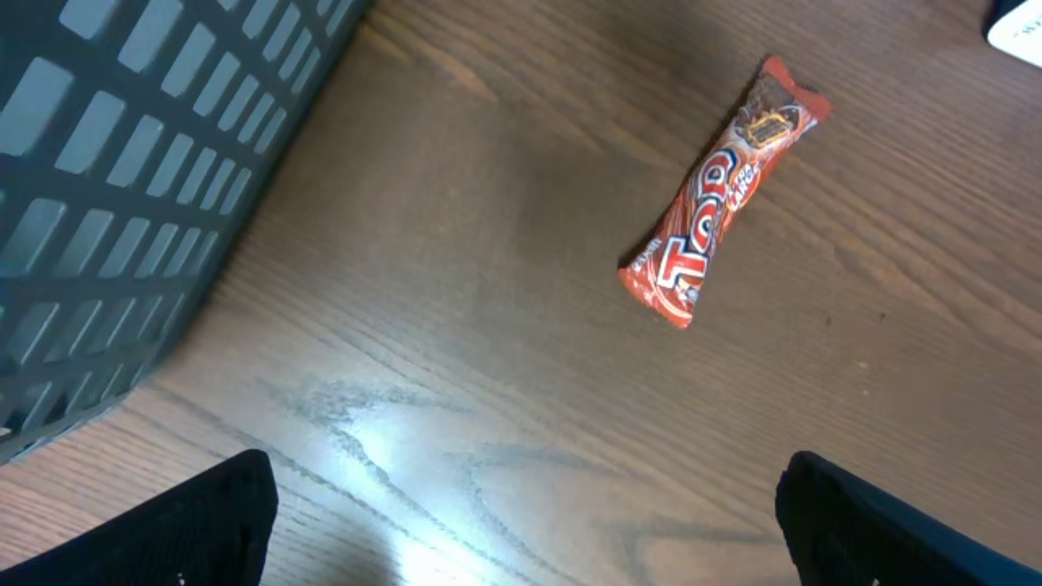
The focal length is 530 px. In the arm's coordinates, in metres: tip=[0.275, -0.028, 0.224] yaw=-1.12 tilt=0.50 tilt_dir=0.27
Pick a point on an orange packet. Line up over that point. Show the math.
Orange packet: pixel (783, 111)
Going straight down, the gripper lands at: (484, 360)
Error right in the image ≈ 0.185 m
Error up in the image ≈ 0.159 m
Image right, in the arm's axes = (cos(yaw), sin(yaw)) = (cos(-1.12), sin(-1.12)) = (0.436, -0.900)
Image up, in the arm's axes = (-sin(yaw), cos(yaw)) = (0.900, 0.436)
Move = error right × image right + error up × image up = 0.185 × (0.436, -0.900) + 0.159 × (0.900, 0.436) = (0.224, -0.097) m
New position = tip + move = (0.275, -0.028) + (0.224, -0.097) = (0.499, -0.125) m
Distance to move = √(0.224² + (-0.097)²) = 0.244 m
Already lined up (within 0.02 m)? 0.244 ≥ 0.02, so no
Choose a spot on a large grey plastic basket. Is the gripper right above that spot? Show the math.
Large grey plastic basket: pixel (157, 88)
Going straight down, the gripper lands at: (484, 360)
Error right in the image ≈ -0.116 m
Error up in the image ≈ 0.104 m
Image right, in the arm's axes = (cos(yaw), sin(yaw)) = (cos(-1.12), sin(-1.12)) = (0.436, -0.900)
Image up, in the arm's axes = (-sin(yaw), cos(yaw)) = (0.900, 0.436)
Move = error right × image right + error up × image up = -0.116 × (0.436, -0.900) + 0.104 × (0.900, 0.436) = (0.043, 0.150) m
New position = tip + move = (0.275, -0.028) + (0.043, 0.150) = (0.318, 0.122) m
Distance to move = √(0.043² + 0.150²) = 0.156 m
Lined up (within 0.02 m)? 0.156 ≥ 0.02, so no
